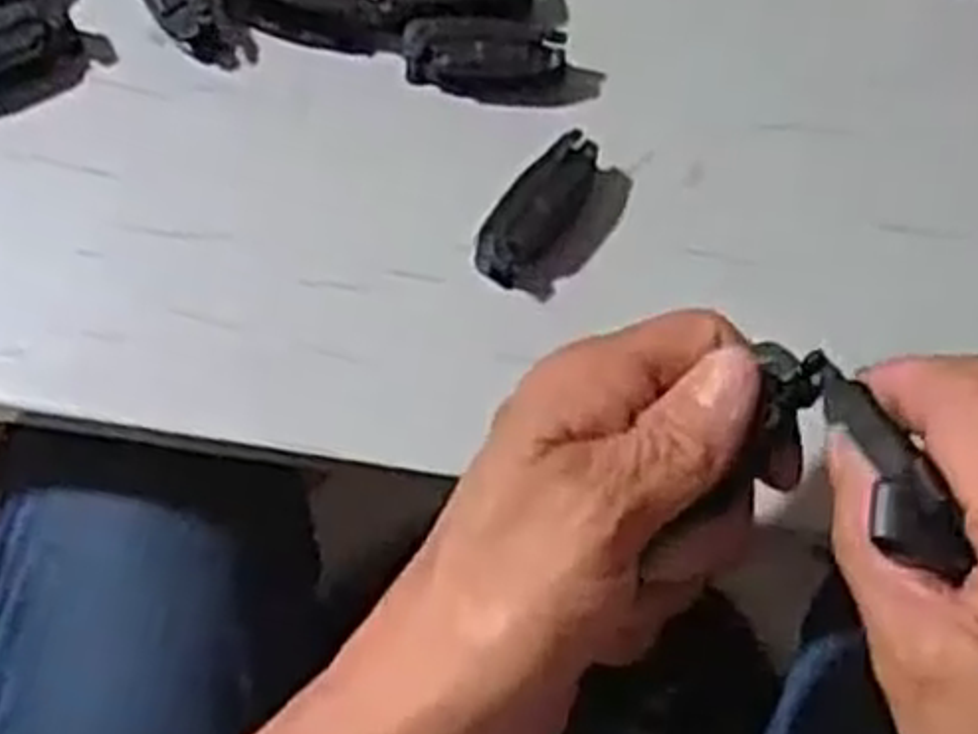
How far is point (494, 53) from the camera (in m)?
0.42
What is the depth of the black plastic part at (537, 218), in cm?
41.4
